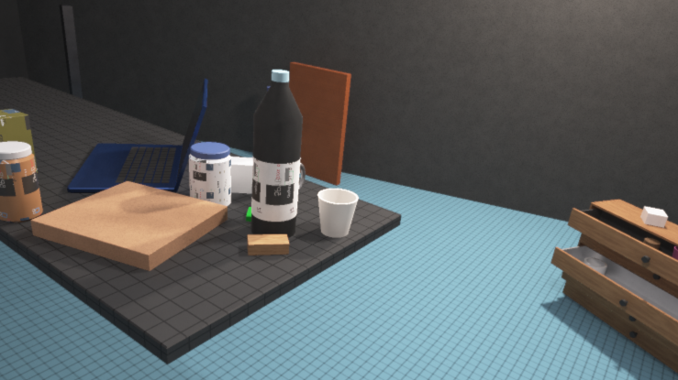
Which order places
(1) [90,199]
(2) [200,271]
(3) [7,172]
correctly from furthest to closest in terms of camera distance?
(1) [90,199] → (3) [7,172] → (2) [200,271]

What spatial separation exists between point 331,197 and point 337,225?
2.89 inches

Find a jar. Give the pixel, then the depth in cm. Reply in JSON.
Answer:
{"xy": [210, 172], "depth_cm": 100.0}

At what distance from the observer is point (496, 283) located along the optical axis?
2.37 metres

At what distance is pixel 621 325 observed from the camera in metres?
2.05

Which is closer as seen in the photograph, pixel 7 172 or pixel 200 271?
pixel 200 271

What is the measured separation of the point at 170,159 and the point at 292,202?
49.1 cm

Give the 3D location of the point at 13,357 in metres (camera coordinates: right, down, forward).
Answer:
(-1.082, 0.559, 1.643)

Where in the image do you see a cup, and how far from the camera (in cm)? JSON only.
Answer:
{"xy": [336, 212], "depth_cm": 94.5}

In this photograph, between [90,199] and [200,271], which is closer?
[200,271]

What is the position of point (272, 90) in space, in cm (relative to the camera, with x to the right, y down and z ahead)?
(-11.5, -17.4, 86.4)

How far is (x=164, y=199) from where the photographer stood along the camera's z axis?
99.6 cm

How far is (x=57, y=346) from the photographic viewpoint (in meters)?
1.71

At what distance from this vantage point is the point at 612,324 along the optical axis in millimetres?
2091

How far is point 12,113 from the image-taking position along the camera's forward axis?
109.0 centimetres

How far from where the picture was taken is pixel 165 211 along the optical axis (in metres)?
0.95

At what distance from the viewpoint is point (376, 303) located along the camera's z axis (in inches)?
83.42

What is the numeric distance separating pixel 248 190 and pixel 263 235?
255mm

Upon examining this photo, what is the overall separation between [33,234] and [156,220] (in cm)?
20.6

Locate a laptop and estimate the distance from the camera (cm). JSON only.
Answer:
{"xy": [139, 160], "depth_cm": 124.2}
